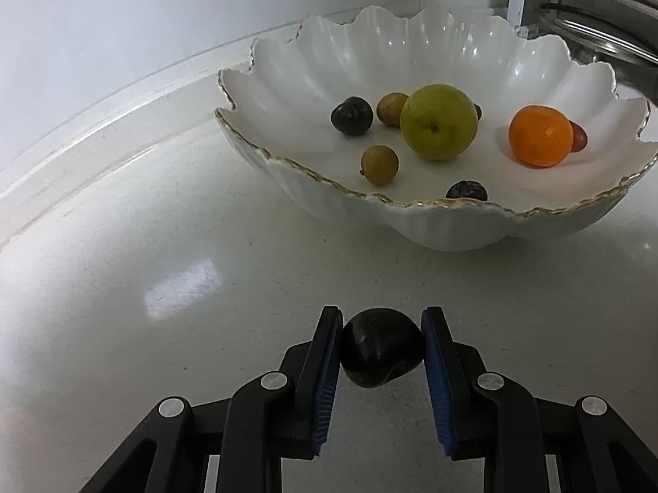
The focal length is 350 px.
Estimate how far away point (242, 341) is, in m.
0.149
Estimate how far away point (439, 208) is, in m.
0.109
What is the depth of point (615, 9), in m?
0.410
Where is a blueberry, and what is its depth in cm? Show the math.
Location: (465, 189)
Edge pixels: (449, 188), (485, 191)
Span in pixels = √((485 − 449)² + (191 − 188)²) = 36 px
True span ≈ 2.0 cm
Distance from the camera = focal length × true span ÷ span in pixels = 350 × 2.0 ÷ 36 = 19.4 cm
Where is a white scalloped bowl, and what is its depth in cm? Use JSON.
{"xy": [283, 100], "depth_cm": 23.7}
